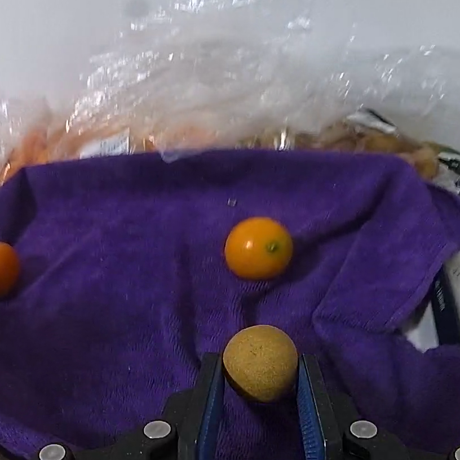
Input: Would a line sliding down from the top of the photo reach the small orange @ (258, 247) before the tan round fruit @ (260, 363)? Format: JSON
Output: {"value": "yes"}
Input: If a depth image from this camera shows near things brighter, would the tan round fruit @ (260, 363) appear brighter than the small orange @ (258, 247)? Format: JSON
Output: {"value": "yes"}
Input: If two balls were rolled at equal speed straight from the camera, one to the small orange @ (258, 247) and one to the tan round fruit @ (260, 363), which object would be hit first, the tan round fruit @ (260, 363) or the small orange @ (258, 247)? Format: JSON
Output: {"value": "the tan round fruit"}
